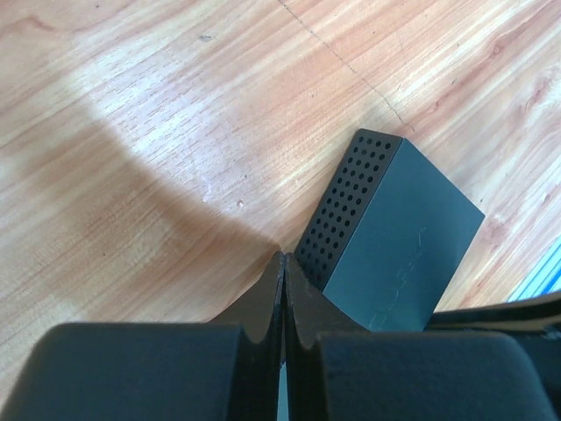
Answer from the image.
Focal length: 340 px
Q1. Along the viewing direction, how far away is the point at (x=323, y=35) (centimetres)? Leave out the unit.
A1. 12.6

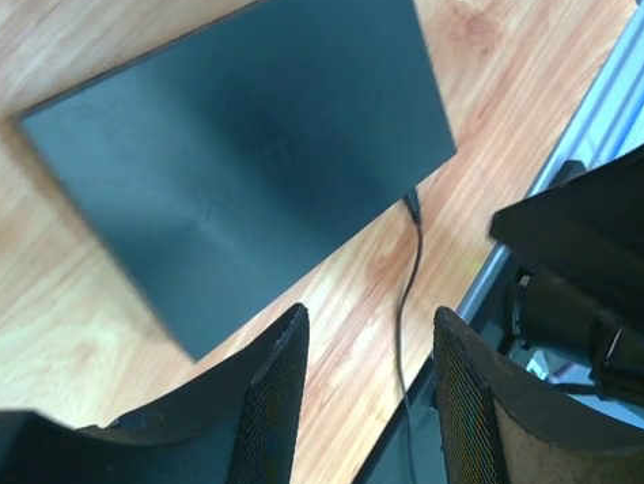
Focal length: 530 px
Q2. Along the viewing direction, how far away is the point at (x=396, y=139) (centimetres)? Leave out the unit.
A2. 23.5

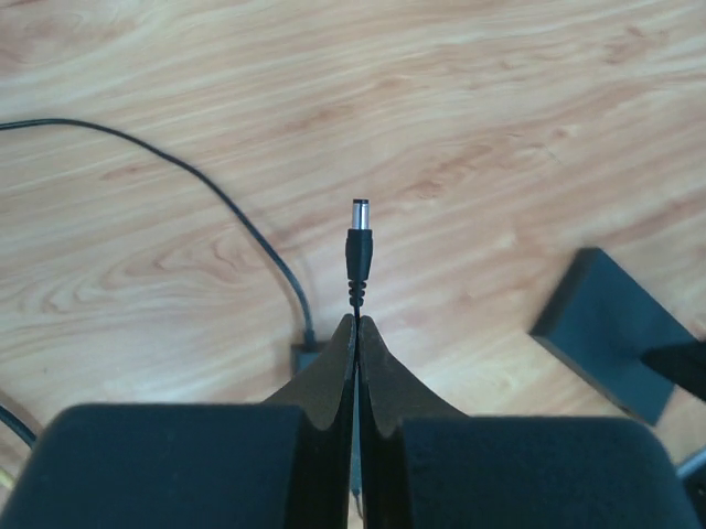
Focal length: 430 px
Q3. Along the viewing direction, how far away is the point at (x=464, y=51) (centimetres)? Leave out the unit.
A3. 37.4

